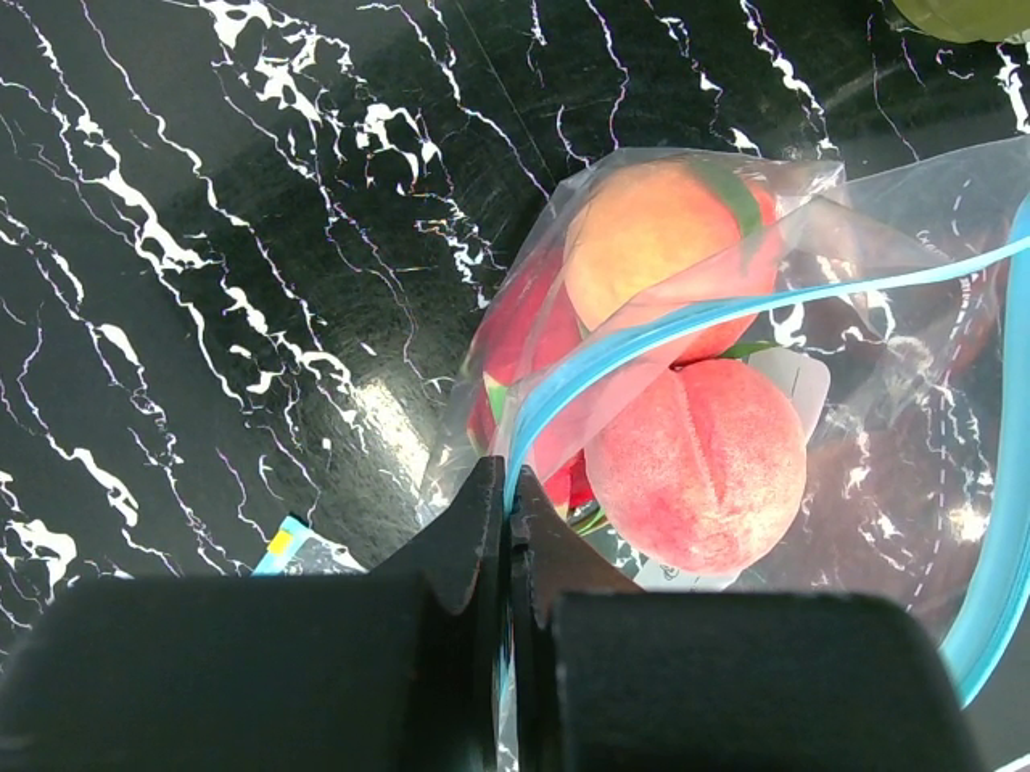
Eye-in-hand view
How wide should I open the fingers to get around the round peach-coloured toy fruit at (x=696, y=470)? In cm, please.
Approximately 7.2 centimetres

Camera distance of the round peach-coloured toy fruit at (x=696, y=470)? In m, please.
Approximately 0.202 metres

